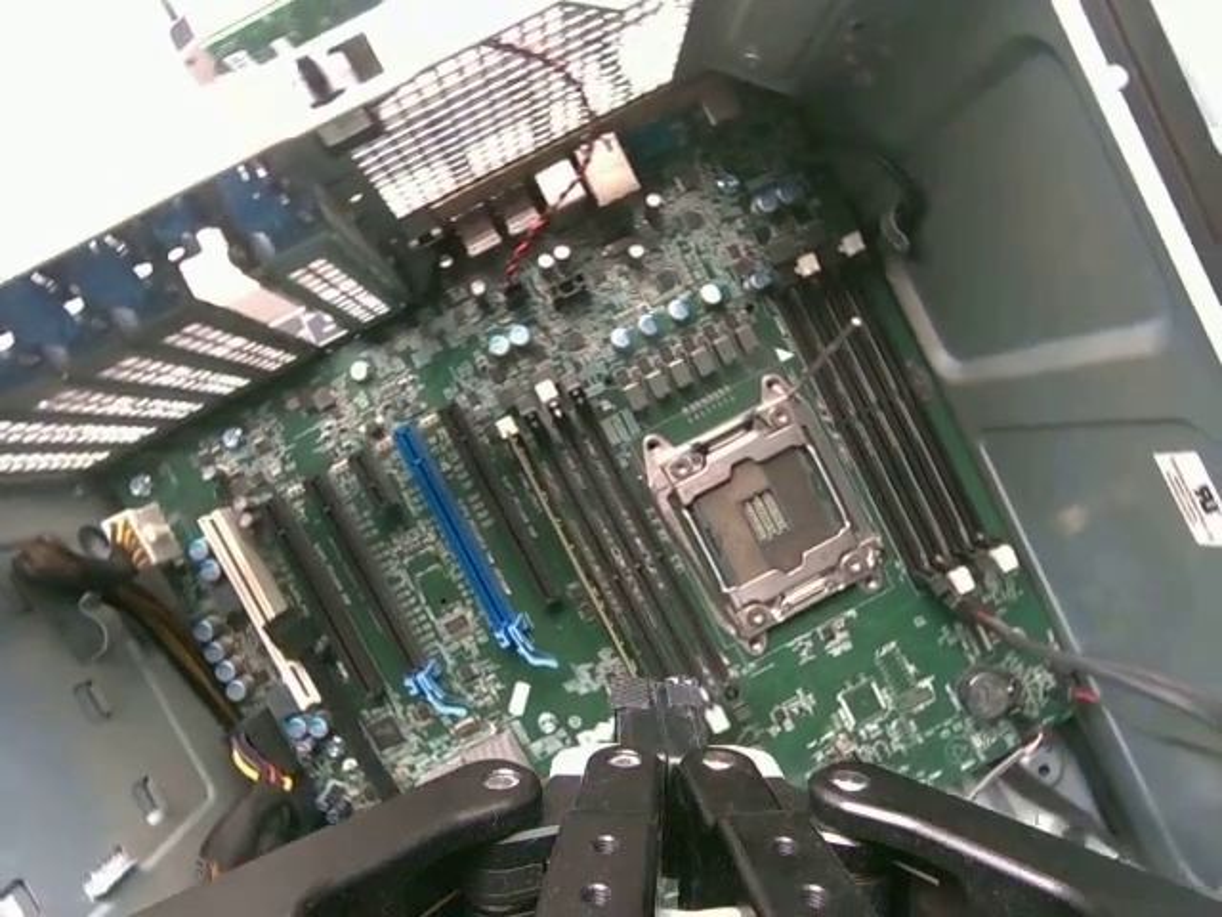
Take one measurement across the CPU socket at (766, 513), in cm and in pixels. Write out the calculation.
Real span ≈ 8.3 cm
Opposite edges: (718, 428), (816, 600)
Span in pixels = √((816 - 718)² + (600 - 428)²) = 198 px
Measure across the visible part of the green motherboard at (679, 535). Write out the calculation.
Real span ≈ 28.1 cm
Opposite edges: (370, 740), (927, 372)
Span in pixels = √((927 - 370)² + (740 - 372)²) = 668 px
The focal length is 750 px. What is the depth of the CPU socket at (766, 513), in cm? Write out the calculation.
Depth = focal length · real span / span in pixels = 750 · 8.3 / 198 = 31.4 cm
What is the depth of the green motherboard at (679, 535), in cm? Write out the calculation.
Depth = focal length · real span / span in pixels = 750 · 28.1 / 668 = 31.5 cm
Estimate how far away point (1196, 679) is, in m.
0.255
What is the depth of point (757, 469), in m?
0.314
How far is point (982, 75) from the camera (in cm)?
21.5
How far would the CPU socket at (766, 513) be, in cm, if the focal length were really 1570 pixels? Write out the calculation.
Depth = focal length · real span / span in pixels = 1570 · 8.3 / 198 = 65.8 cm
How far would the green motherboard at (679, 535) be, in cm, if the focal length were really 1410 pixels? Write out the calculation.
Depth = focal length · real span / span in pixels = 1410 · 28.1 / 668 = 59.3 cm
